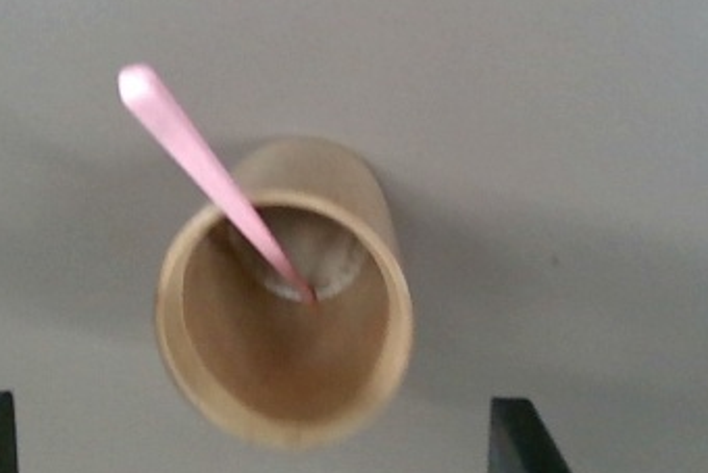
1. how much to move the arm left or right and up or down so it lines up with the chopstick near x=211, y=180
1 cm left, then 4 cm up
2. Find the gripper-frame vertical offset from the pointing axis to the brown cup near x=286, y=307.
4 cm down
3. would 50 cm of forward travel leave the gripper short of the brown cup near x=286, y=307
no
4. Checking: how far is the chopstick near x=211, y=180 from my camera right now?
21 cm
